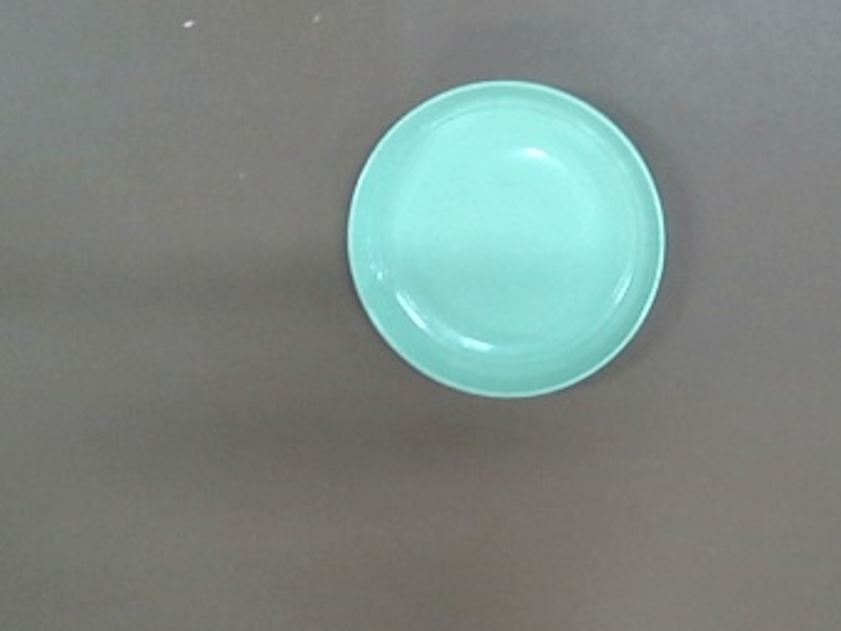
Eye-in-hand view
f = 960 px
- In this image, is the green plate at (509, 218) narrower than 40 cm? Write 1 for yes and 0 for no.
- 1
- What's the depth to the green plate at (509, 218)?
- Close to 61.4 cm.
